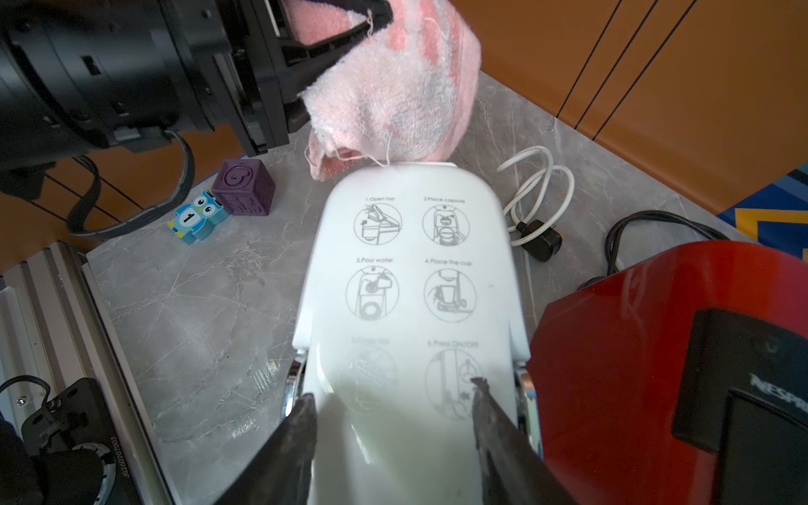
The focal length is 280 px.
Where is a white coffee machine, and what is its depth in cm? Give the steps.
Pixel: (415, 270)
Opposite edges: (294, 333), (526, 333)
Size in the image = 526 - 294 = 232 px
Physical size ≈ 9.4 cm
Depth = focal length · physical size / size in the image = 280 · 9.4 / 232 = 11.3 cm
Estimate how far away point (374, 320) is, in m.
0.114
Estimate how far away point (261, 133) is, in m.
0.166
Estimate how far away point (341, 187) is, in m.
0.150
